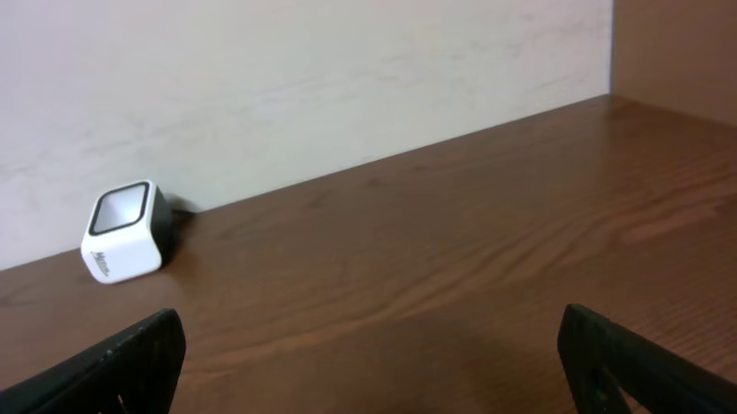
I'm trying to tell which is farther from the camera, the point at (x=623, y=284) or the pale wall at (x=344, y=69).
Answer:
the pale wall at (x=344, y=69)
Could you tell me how far apart the point at (x=623, y=284) and the pale wall at (x=344, y=69) really are?
Answer:
approx. 431 mm
How far back from the lens is the point at (x=134, y=51)?
Answer:
approx. 486 mm
Along the viewing direction, how far away is the point at (x=503, y=375)?
Answer:
approx. 256 mm
